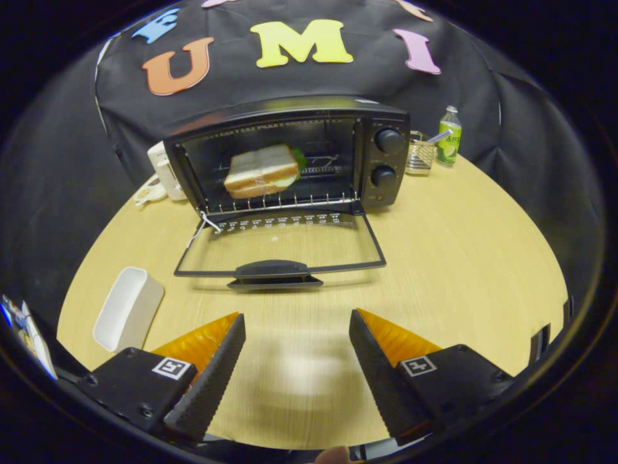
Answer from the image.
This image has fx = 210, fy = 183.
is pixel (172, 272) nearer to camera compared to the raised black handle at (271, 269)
no
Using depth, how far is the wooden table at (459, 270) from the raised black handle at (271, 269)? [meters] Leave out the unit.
0.259
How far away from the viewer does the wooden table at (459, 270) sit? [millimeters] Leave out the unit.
236
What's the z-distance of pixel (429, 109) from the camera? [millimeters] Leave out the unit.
541
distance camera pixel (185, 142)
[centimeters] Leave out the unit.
20.9
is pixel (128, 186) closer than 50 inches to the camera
yes
